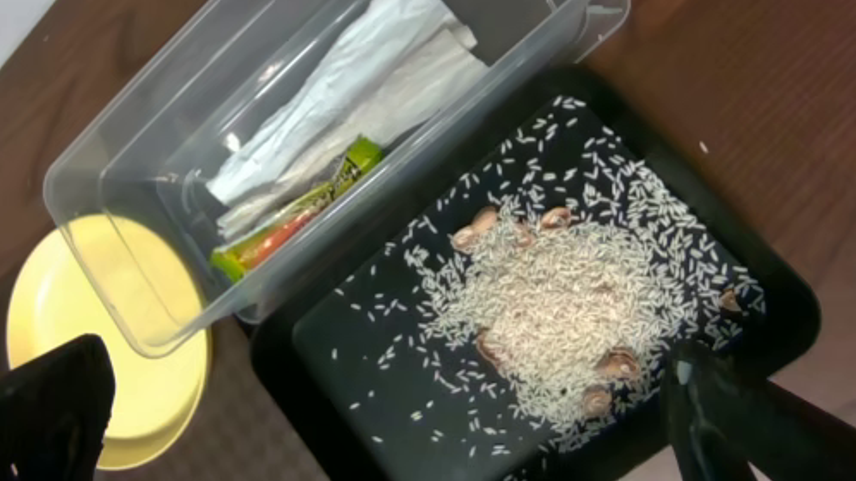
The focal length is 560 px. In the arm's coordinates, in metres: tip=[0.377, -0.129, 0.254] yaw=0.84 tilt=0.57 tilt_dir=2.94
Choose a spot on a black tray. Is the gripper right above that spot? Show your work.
Black tray: at (406, 466)
Where the gripper would land: (513, 265)
Error right in the image ≈ -0.068 m
Error up in the image ≈ -0.131 m
Image right, in the arm's axes = (cos(yaw), sin(yaw)) = (cos(0.84), sin(0.84)) = (0.667, 0.745)
Image up, in the arm's axes = (-sin(yaw), cos(yaw)) = (-0.745, 0.667)
Move = error right × image right + error up × image up = -0.068 × (0.667, 0.745) + (-0.131) × (-0.745, 0.667) = (0.052, -0.138) m
New position = tip + move = (0.377, -0.129) + (0.052, -0.138) = (0.429, -0.267) m
Distance to move = √(0.052² + (-0.138)²) = 0.147 m
Lined up (within 0.02 m)? 0.147 ≥ 0.02, so no
